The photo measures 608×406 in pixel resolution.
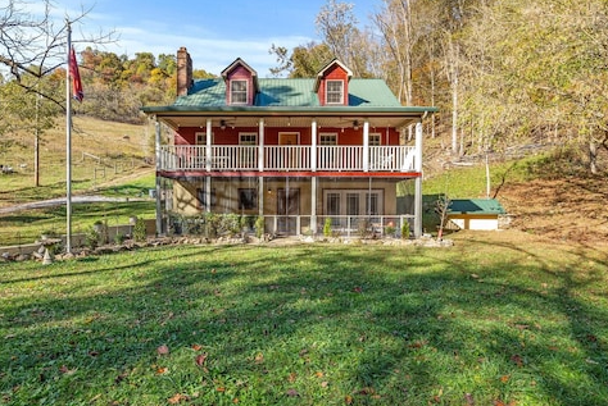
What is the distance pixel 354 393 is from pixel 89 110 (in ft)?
235

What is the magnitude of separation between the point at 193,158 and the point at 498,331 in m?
13.0

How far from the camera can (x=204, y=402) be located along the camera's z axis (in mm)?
3673

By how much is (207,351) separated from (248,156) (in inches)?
485

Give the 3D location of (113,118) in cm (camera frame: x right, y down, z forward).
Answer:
(-3349, -1480, 6544)

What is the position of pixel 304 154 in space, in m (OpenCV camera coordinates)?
(-0.02, -2.07, 16.53)

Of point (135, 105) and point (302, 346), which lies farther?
point (135, 105)

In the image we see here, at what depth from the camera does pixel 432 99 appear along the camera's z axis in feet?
111

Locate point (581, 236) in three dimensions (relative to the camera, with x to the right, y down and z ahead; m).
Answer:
(10.49, 1.29, 15.29)

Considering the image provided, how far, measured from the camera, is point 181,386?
3932 millimetres

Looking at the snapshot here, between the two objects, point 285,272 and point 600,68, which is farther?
point 600,68

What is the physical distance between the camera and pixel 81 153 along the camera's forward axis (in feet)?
135

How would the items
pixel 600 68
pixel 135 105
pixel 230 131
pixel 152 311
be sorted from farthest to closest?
pixel 135 105 > pixel 230 131 > pixel 600 68 > pixel 152 311

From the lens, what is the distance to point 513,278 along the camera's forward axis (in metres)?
9.43

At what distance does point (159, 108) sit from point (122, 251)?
20.3 feet

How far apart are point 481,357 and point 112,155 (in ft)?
150

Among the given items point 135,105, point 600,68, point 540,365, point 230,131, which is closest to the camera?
point 540,365

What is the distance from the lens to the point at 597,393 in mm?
4237

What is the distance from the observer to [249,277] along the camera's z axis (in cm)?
875

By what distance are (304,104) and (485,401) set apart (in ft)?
49.6

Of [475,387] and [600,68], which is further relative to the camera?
[600,68]

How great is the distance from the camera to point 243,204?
17973mm

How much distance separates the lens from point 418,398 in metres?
3.92
